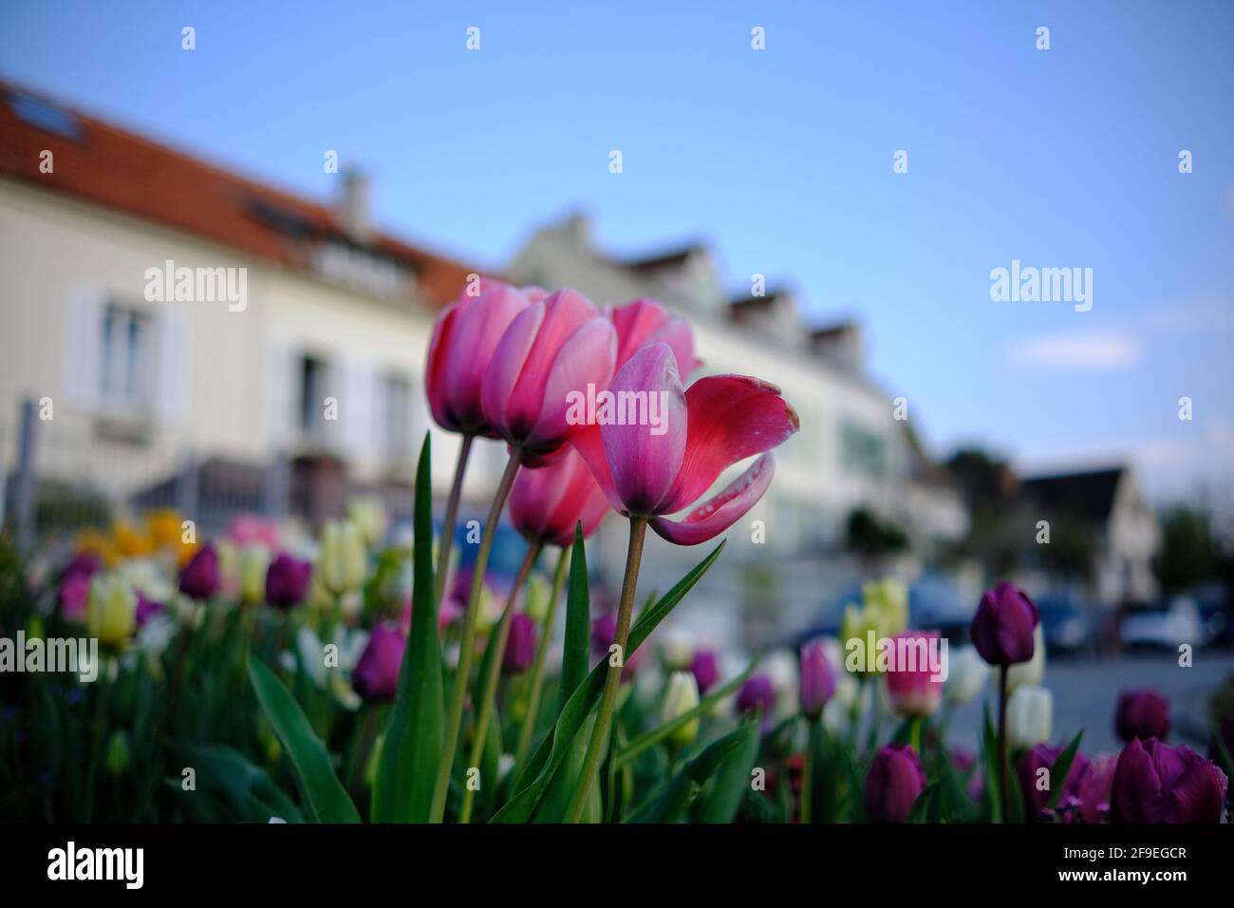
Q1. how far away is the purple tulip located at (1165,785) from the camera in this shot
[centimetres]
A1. Roughly 63.2 centimetres from the viewpoint.

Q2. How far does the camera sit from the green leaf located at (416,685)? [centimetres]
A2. That's 58.5 centimetres.

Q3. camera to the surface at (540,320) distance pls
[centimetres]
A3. Approximately 62.0 centimetres.

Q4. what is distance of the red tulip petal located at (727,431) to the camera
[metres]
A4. Depth: 0.587 metres.

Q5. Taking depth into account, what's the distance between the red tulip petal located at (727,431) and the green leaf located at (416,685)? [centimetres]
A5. Around 16.4 centimetres.

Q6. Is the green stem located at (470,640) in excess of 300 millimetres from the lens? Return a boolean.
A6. True

